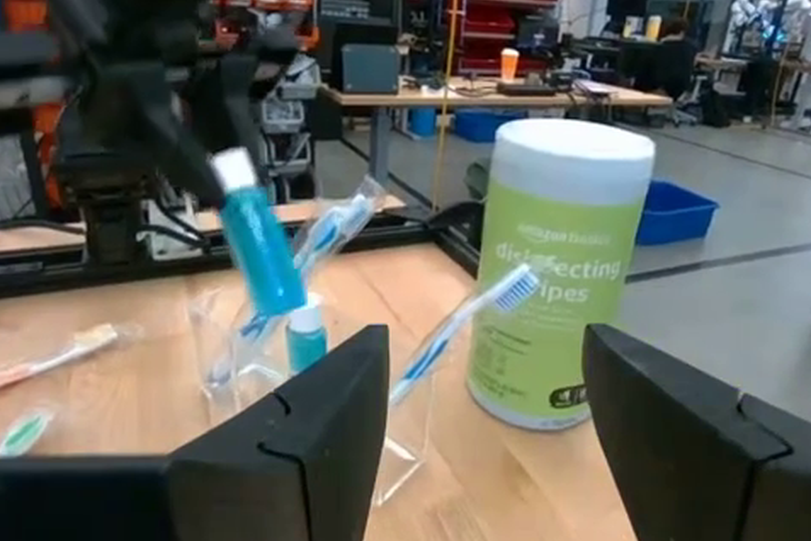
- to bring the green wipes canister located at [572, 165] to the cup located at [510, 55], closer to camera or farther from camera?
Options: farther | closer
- farther
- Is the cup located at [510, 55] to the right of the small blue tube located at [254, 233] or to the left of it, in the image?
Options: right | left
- right
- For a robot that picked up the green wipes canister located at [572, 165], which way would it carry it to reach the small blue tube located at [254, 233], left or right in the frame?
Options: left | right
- left
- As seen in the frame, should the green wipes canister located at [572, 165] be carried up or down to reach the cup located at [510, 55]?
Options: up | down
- up
